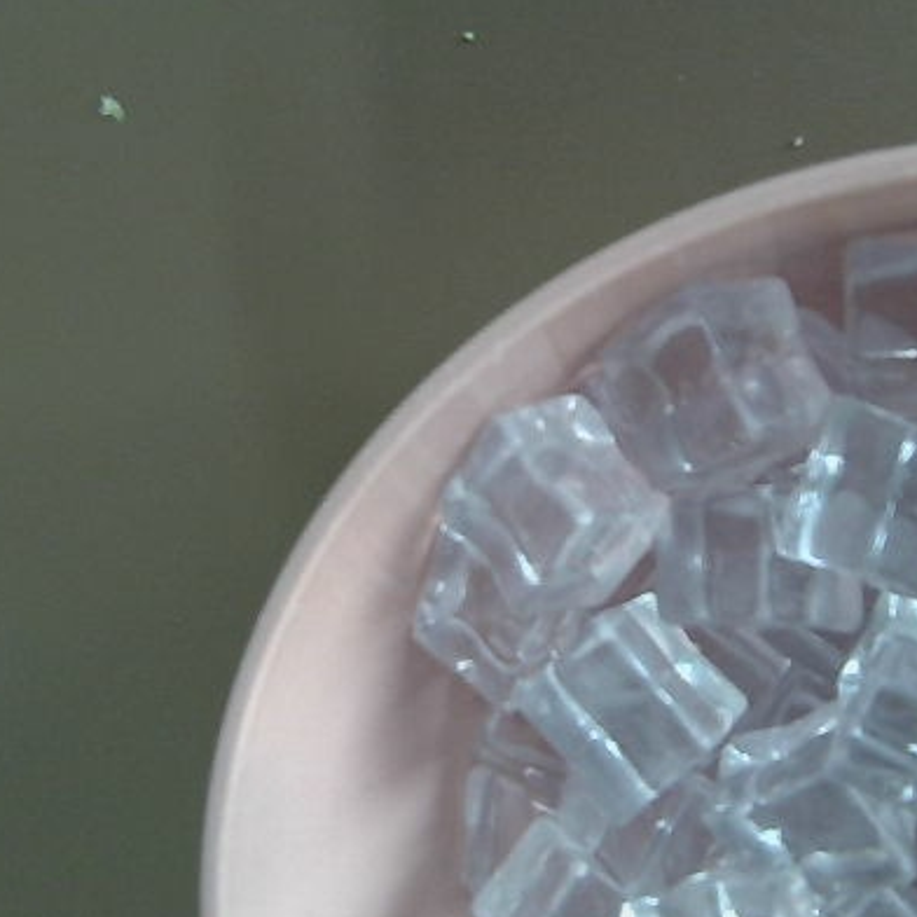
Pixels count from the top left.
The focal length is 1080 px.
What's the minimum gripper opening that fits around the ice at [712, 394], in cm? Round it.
3 centimeters
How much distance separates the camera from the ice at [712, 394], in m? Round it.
0.15 meters
